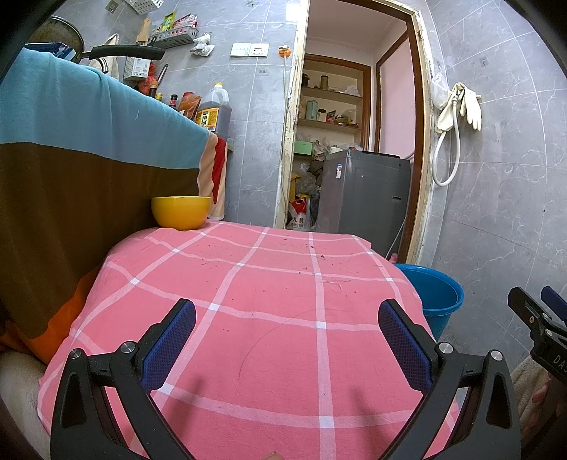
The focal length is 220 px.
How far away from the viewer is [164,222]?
38.6 cm

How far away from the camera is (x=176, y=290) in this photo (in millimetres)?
213

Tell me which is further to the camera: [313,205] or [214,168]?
[313,205]

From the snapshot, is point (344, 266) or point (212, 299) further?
point (344, 266)

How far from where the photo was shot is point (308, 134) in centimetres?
205.0

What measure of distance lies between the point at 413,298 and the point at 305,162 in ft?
5.95

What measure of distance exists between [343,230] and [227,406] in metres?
1.29

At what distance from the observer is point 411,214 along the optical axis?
1.01m

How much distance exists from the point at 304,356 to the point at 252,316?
2.54 inches

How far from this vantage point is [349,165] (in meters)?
1.21

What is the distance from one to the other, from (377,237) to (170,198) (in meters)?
1.29

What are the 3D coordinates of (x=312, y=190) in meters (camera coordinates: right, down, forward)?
(0.242, -0.420, 1.859)

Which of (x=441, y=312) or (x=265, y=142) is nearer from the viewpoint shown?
(x=441, y=312)

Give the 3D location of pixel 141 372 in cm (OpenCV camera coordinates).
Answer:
(-5.0, 4.6, 5.2)

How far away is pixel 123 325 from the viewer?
142 mm

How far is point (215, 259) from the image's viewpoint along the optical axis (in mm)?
298

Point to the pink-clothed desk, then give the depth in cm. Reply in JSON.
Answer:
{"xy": [269, 311], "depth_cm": 20.4}

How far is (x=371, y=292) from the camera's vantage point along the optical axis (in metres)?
0.25
